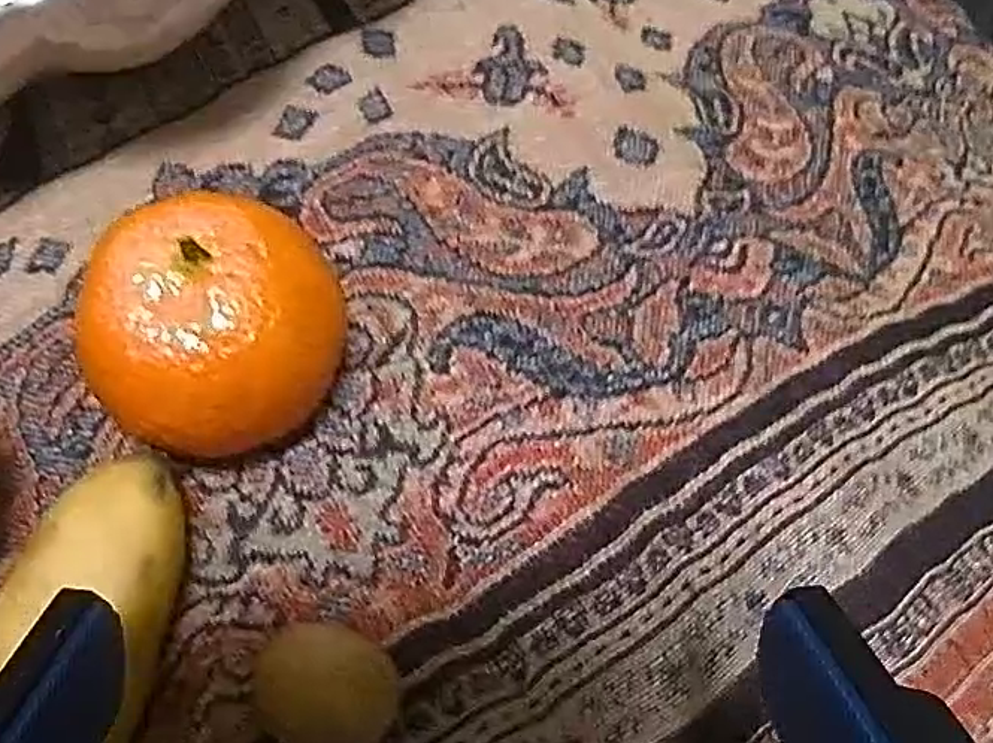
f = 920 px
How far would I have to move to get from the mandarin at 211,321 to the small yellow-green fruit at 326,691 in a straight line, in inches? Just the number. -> 2.3
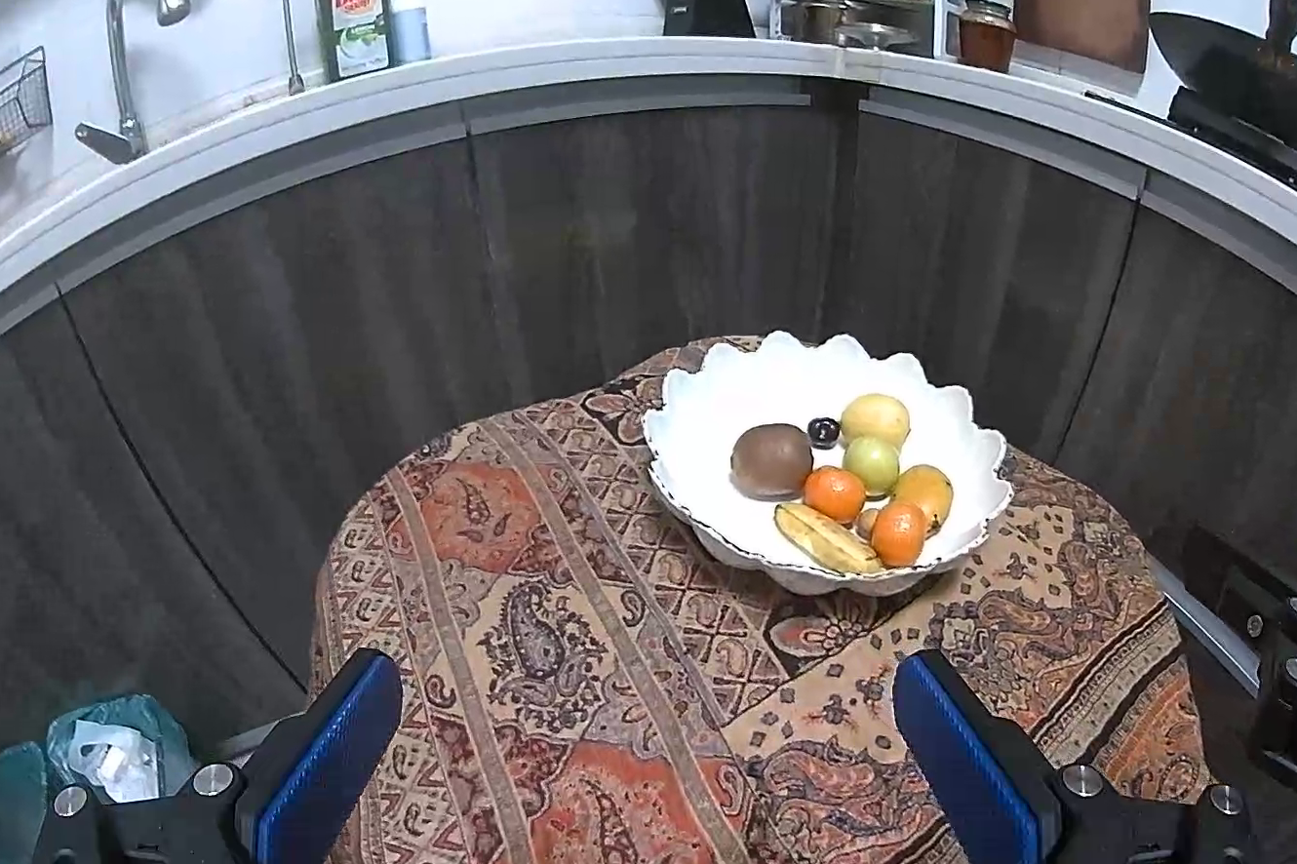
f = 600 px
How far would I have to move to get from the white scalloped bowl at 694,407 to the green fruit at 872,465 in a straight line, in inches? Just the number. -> 6.0
